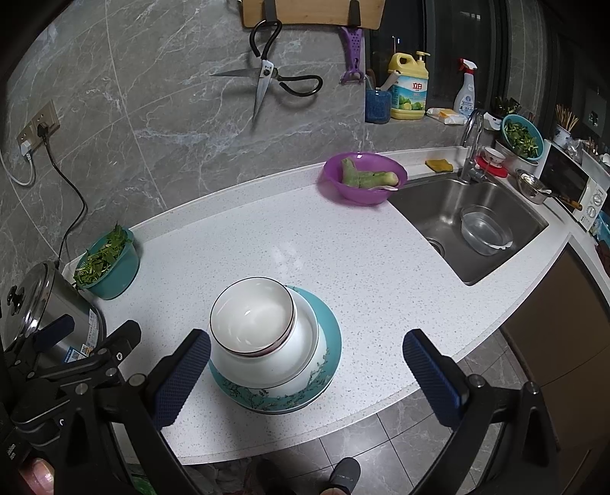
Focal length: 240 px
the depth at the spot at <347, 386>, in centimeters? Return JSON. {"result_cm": 31.5}
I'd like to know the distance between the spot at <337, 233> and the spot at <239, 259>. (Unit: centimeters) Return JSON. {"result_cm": 22.8}
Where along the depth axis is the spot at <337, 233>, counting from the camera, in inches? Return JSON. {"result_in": 20.7}
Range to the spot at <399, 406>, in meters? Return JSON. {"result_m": 0.947}
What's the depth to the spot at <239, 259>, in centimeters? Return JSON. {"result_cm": 49.7}
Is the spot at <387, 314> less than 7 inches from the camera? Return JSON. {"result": false}
